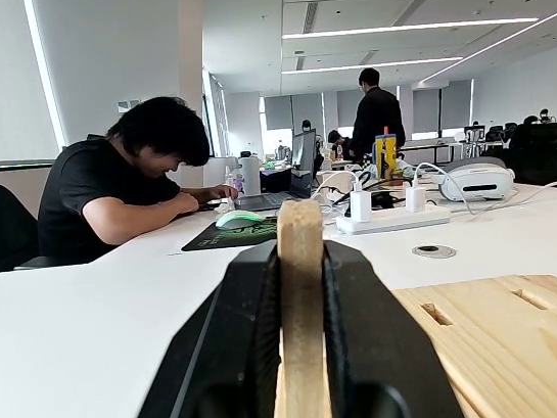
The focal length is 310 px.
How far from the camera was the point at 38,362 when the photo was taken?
254 mm

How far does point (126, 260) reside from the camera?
0.497 metres

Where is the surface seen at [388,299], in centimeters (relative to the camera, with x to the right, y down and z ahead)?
(2.4, 2.0, 6.4)

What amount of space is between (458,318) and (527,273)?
0.161m

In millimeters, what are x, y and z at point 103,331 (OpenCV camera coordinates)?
(-161, 114, 291)

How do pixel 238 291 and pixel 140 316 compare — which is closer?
pixel 238 291

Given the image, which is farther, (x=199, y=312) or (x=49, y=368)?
(x=49, y=368)

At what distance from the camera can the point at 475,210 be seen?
22.61 inches

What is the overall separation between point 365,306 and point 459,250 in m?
0.392

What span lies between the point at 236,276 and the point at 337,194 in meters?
0.817

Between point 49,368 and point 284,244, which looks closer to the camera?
point 284,244

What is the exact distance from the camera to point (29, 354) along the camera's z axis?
0.267 meters

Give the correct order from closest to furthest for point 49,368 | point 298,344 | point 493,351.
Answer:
point 298,344, point 493,351, point 49,368

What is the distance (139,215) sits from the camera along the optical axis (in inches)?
28.40

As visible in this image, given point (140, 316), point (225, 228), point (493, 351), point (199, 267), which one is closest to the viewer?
point (493, 351)

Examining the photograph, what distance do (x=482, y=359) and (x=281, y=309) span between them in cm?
15.9

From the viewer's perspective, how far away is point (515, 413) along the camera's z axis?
13.7 cm

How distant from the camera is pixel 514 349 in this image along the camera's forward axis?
174mm

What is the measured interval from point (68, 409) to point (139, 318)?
0.361 feet

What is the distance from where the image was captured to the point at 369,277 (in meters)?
0.071

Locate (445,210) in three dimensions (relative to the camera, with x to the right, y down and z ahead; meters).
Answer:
(0.313, 0.002, 0.564)

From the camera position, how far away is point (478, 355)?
175 millimetres

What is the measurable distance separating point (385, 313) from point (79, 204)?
2.765 ft
